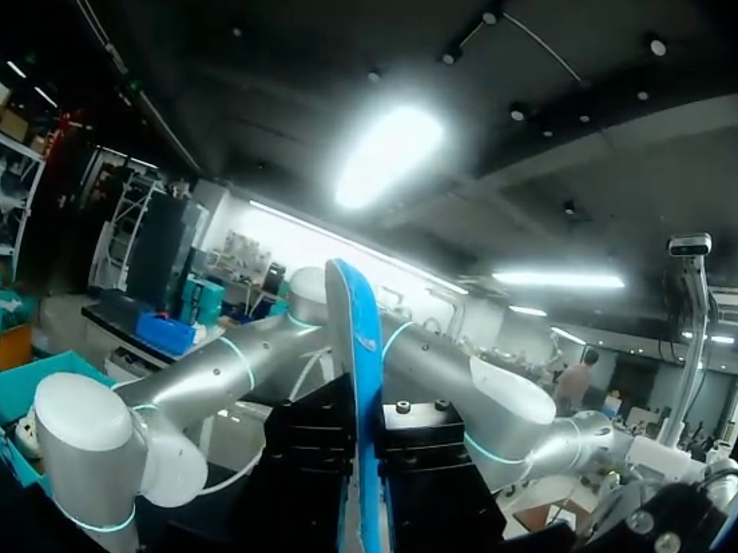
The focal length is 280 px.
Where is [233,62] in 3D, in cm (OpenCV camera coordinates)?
(-112.7, -178.9, 164.3)

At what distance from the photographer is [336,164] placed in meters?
2.881

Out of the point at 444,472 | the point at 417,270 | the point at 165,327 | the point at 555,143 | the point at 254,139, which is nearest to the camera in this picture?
the point at 444,472

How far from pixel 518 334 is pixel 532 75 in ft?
14.989

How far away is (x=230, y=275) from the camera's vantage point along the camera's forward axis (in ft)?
11.966

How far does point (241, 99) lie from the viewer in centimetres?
212.6

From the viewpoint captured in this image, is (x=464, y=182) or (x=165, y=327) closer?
(x=165, y=327)

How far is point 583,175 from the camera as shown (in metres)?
1.701

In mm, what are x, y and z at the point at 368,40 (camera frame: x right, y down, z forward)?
(4, -1484, 1320)

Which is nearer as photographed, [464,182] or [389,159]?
[389,159]

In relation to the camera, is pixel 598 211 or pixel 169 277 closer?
pixel 169 277

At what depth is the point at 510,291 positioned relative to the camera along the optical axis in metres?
4.346

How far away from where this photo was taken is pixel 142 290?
134.3cm

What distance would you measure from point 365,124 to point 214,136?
2.070m

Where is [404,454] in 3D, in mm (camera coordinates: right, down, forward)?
(11, 52, 71)

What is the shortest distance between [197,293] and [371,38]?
2010 mm

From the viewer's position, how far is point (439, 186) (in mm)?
2670

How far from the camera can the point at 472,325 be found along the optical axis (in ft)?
15.267

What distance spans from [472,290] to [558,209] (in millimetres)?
2509

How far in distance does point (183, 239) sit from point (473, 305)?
4.446 meters

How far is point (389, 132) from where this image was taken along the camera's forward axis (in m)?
1.671

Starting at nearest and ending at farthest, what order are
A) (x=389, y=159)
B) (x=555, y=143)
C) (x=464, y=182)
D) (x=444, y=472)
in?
(x=444, y=472), (x=555, y=143), (x=389, y=159), (x=464, y=182)

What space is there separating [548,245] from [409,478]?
363.5 cm
